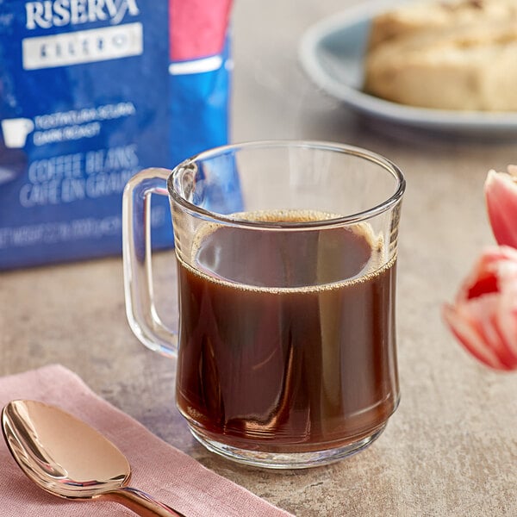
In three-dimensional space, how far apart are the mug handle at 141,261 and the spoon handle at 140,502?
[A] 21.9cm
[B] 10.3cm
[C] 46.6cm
[B]

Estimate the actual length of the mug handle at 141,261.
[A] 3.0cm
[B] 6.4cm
[B]

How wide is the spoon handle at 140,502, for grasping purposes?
0.7cm

